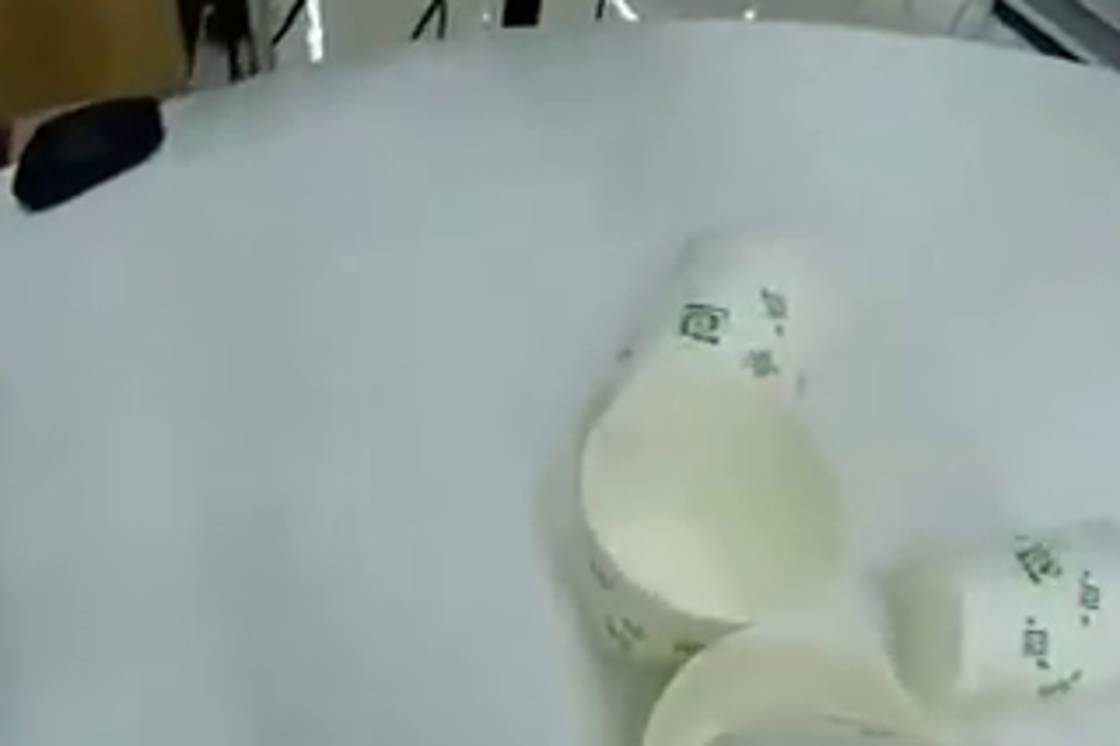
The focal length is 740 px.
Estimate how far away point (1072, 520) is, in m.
0.319
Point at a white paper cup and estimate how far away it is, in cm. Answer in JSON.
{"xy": [708, 488], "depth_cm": 19.0}
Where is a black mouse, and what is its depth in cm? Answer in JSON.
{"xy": [110, 138], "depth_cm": 29.9}
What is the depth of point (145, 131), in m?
0.312
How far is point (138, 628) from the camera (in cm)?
21.2
